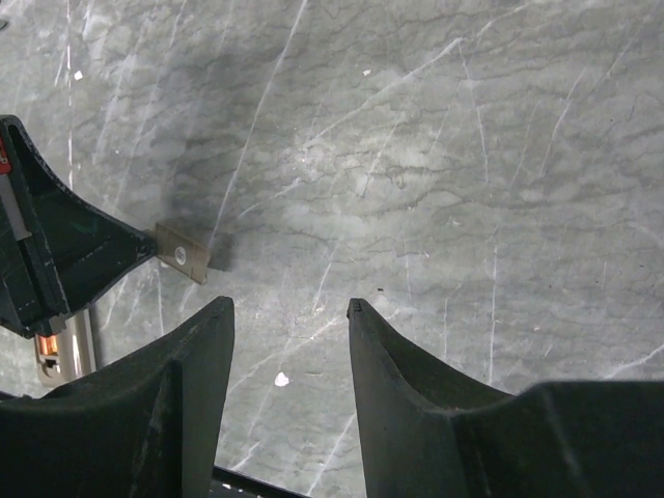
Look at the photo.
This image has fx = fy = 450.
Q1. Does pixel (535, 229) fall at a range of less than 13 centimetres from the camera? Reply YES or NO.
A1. NO

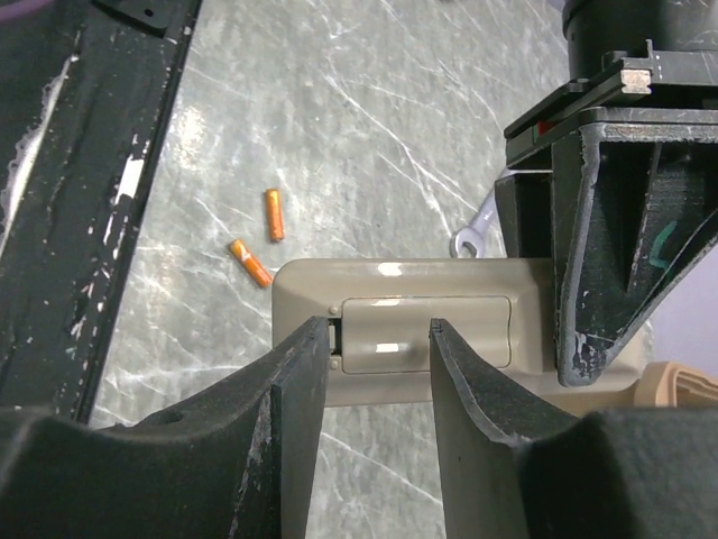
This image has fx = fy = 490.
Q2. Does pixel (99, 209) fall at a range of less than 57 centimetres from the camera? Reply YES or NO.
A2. YES

